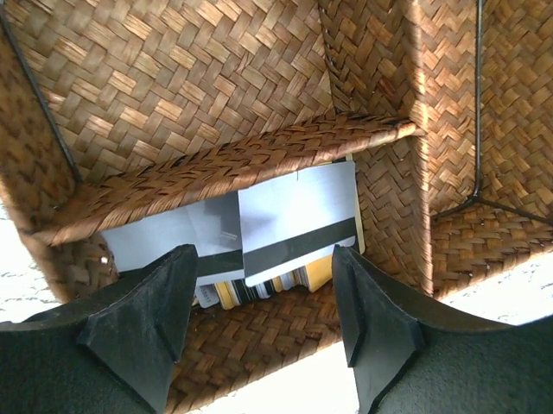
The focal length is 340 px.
Question: I need the actual distance from point [482, 117] to point [90, 221], not the on-screen one.
Answer: 250 millimetres

Question: Taking depth into account, what's the distance between point [428, 254] and point [27, 232]?
Answer: 162 millimetres

Question: Taking depth into account, what's the distance between point [357, 370] and point [500, 354]?
Answer: 73 millimetres

Question: Please report the distance between the lens and point [27, 232].
Answer: 106 millimetres

Question: Who's farther from the camera here, point [428, 254] or point [90, 221]?
Answer: Point [428, 254]

